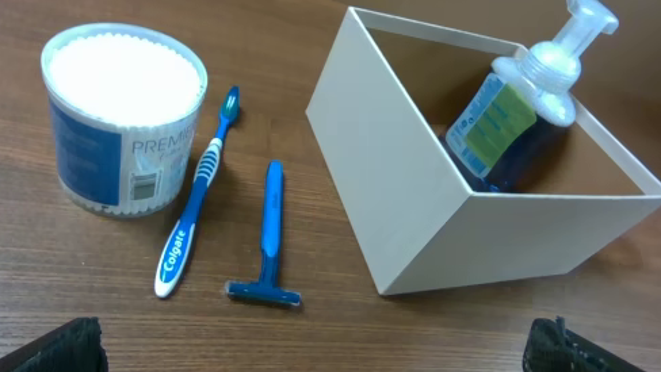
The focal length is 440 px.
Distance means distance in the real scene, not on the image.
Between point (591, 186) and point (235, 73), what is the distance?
30.6 cm

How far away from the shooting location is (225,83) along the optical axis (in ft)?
1.246

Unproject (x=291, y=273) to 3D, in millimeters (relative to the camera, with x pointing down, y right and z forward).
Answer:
(54, -24, 272)

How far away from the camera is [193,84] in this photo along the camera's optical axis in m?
0.235

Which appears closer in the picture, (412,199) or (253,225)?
(412,199)

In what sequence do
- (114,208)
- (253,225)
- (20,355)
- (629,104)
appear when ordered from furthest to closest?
1. (629,104)
2. (253,225)
3. (114,208)
4. (20,355)

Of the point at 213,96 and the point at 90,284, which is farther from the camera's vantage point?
the point at 213,96

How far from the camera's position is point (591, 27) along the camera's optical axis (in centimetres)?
30.9

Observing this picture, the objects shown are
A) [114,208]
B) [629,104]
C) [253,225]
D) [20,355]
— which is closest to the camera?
[20,355]

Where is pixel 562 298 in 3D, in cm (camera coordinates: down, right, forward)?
(8.8, 18.2, 34.8)

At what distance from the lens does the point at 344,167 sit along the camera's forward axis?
327 mm

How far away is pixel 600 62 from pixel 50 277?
808mm

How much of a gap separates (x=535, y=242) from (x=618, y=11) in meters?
0.559

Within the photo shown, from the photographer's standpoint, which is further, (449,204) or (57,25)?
(57,25)

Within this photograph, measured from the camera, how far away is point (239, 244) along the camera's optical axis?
272 millimetres

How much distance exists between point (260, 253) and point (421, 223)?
3.94 inches

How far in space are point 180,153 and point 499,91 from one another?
0.251 meters

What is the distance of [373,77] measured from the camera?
11.41 inches

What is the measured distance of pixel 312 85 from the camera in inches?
16.77

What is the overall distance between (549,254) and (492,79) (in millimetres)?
143

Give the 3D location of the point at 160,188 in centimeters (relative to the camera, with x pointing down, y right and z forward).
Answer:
(0.2, -9.7, 24.8)

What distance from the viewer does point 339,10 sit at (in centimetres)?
57.1

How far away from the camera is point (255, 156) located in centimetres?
33.1
